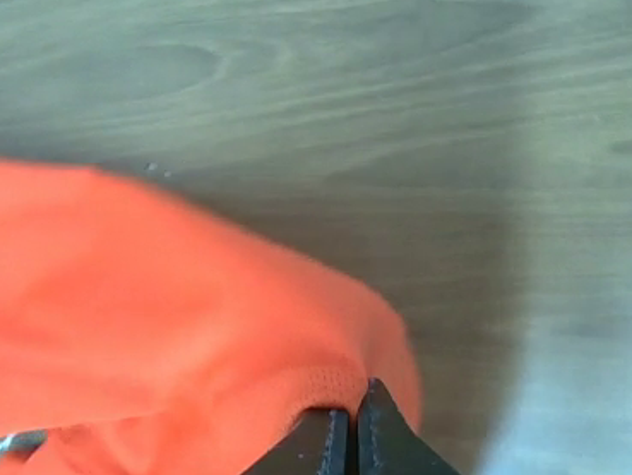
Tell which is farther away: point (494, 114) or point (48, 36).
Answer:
point (48, 36)
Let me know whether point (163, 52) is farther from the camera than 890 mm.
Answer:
No.
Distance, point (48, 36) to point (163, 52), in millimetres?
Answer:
79
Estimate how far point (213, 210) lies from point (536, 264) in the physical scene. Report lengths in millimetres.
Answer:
173
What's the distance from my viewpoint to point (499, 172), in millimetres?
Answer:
317
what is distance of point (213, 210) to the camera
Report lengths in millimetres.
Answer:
372
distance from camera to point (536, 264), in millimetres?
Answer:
311
